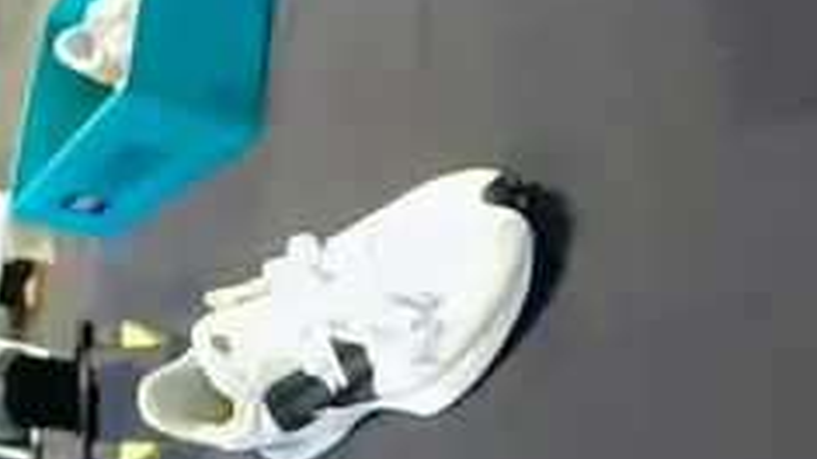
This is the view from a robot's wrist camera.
Operator: Which way does the shoe @ (391, 311) slide in the picture if it's pulled toward the teal shoebox @ (106, 154), left or right?
Robot: left
Operator: If a fog effect that thickens with distance were added to this image, which of the shoe @ (391, 311) or the teal shoebox @ (106, 154) would stay more clearly visible?
Robot: the shoe
Operator: With scissors working down from the picture's top, which of the shoe @ (391, 311) or the teal shoebox @ (106, 154) do they reach first?
Robot: the teal shoebox
Operator: A robot reported the teal shoebox @ (106, 154) as the less distant object compared with the shoe @ (391, 311). Was that report accurate?
Robot: no
Operator: Turn the image a quarter turn counterclockwise. Which of the shoe @ (391, 311) or the teal shoebox @ (106, 154) would then be further left?
Robot: the teal shoebox
Operator: Would moving the teal shoebox @ (106, 154) rightward in the camera view bring it horizontally closer to the shoe @ (391, 311)?
Robot: yes
